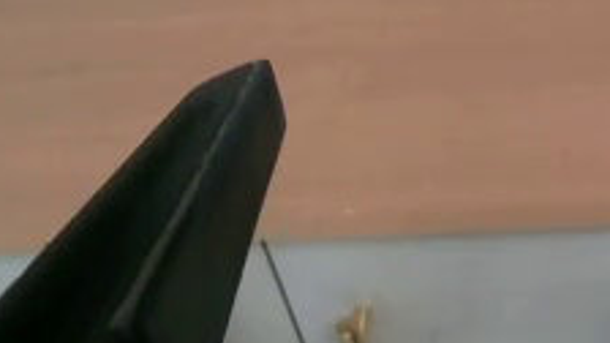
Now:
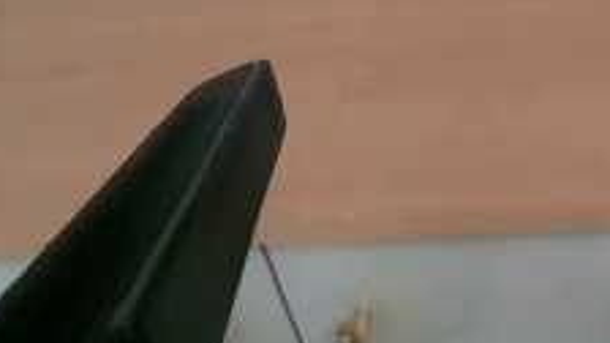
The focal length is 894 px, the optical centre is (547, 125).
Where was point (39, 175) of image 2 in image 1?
[42, 172]
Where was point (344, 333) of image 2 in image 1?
[344, 330]
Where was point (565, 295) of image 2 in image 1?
[564, 293]
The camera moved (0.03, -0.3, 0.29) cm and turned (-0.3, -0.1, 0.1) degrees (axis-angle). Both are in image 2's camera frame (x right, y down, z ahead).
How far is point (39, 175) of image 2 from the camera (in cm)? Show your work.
In image 1: (42, 172)
Lens distortion: small
With the camera's turn undone = (42, 172) rotated by (0.3, 0.1, -0.1) degrees = (44, 168)
Disparity in y = 168 − 175 = -7 px, too small to triangulate
Depth ≈ 42.1 cm
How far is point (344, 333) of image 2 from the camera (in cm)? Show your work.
In image 1: (344, 330)
Lens distortion: small
With the camera's turn undone = (344, 330) rotated by (0.3, 0.1, -0.1) degrees = (346, 325)
Disparity in y = 325 − 333 = -8 px, too small to triangulate
Depth ≈ 44.9 cm
